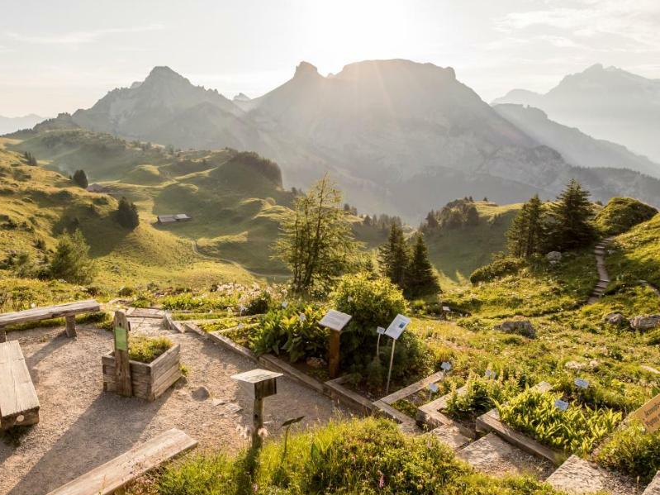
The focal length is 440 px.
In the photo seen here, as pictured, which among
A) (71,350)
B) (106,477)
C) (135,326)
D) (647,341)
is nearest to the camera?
(106,477)

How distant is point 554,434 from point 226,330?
1006 cm

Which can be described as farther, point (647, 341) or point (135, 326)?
point (647, 341)

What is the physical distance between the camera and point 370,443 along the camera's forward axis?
6972mm

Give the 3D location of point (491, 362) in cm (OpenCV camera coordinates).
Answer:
(410, 306, 1217)

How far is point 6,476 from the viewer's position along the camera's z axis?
23.5 feet

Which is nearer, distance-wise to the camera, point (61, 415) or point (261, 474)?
point (261, 474)

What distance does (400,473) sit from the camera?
6.39m

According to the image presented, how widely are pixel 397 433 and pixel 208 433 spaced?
4316mm

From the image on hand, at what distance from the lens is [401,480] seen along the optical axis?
6.28 metres

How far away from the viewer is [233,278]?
73.1 meters

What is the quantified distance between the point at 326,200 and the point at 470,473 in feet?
69.8

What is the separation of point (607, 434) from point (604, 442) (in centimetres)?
31

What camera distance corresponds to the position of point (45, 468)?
750 cm

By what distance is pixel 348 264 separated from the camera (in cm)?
2769

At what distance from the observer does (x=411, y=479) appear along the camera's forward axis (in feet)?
20.9

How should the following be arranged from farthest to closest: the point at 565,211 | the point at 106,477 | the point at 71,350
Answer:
the point at 565,211
the point at 71,350
the point at 106,477

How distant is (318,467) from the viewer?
656cm

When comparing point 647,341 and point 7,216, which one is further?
point 7,216

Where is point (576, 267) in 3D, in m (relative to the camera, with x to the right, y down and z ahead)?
(18.38, 1.63, 36.59)

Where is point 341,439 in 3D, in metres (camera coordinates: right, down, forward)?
(0.14, 3.12, 7.08)

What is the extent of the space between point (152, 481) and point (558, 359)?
43.3 ft

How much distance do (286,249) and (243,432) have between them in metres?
19.8
